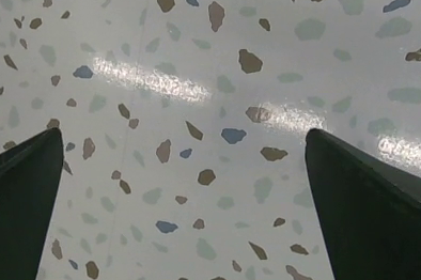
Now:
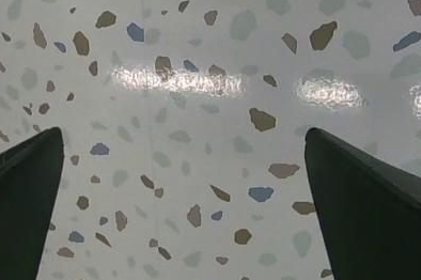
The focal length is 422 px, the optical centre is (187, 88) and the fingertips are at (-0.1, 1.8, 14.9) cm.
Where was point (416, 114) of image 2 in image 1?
[390, 75]
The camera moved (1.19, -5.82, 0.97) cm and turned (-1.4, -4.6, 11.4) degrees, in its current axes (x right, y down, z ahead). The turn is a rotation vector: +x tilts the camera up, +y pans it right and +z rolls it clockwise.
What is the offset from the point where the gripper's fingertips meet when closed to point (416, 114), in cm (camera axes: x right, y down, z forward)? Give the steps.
Same point in image 1: (390, 75)
Lens distortion: small
Corrected for the turn = (390, 75) rotated by (1.4, 4.6, -11.4) degrees = (426, 19)
Disparity in y = 19 − 114 = -95 px
Pixels from centre = 19 − 88 = -69 px
Depth = (focal length × move down − pixels from centre × move ahead) / disparity = (422 × (-5.82) − (-69) × 0.97) / (-95) = (-2456.04 − (-66.93)) / (-95) = -2389.11 / (-95) = 25.1 cm
Right of the camera = (x − centre x) × depth / focal length = (416 − 187) × 25.1 / 422 = 13.6 cm
Down from the camera = (y − centre y) × depth / focal length = (114 − 88) × 25.1 / 422 = 1.5 cm
From the fingertips = (right, down, depth) − fingertips = (13.6, 1.5, 25.1) − (-0.1, 1.8, 14.9) = (13.7, -0.3, 10.2) cm
Between the fingers? no
